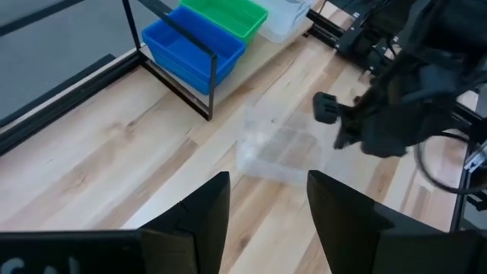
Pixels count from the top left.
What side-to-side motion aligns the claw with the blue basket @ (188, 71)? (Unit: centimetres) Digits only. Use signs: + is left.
+11
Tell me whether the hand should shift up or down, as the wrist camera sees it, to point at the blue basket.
up
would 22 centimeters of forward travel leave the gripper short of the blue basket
Yep.
